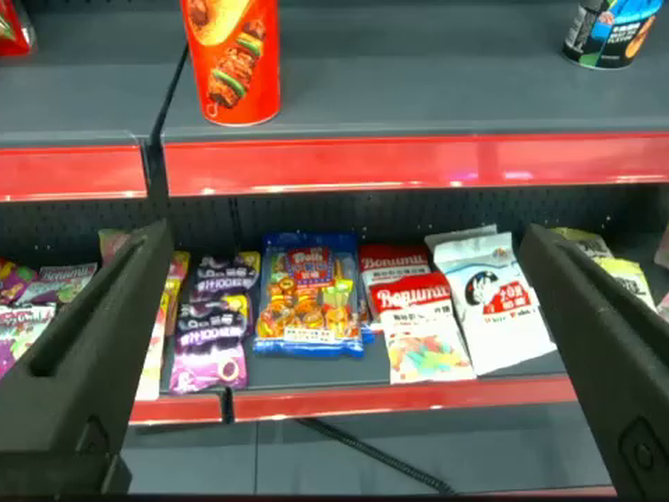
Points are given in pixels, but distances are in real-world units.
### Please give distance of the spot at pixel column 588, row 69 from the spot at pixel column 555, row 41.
~0.068 m

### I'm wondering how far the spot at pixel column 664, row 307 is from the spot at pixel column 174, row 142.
About 0.781 m, straight-line.

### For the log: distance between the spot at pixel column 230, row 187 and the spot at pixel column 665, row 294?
Around 0.762 m, point to point.

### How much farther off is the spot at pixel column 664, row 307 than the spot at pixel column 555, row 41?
It's 0.253 m farther away.

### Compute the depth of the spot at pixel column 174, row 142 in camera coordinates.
I'd estimate 0.340 m.

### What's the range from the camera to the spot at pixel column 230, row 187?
Somewhere near 0.350 m.

